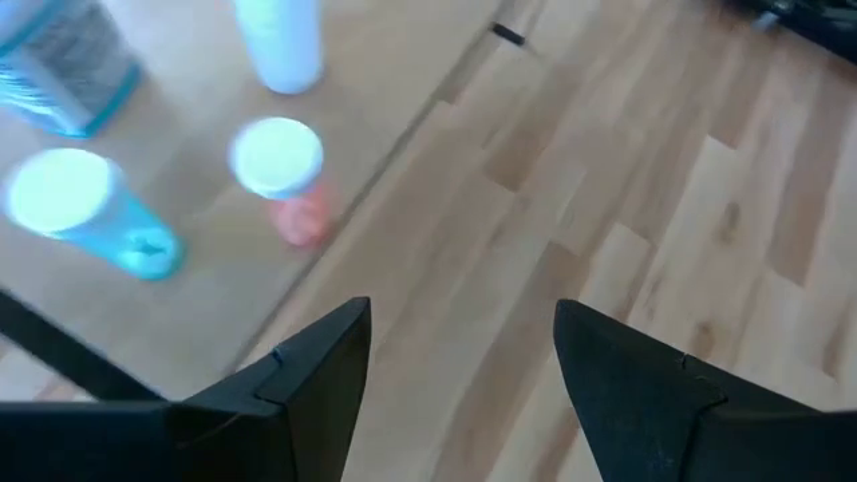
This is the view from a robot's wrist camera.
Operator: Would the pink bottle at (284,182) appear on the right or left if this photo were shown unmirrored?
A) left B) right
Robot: A) left
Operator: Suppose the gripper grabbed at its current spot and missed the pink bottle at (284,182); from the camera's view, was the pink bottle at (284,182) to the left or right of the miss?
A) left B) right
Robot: A) left
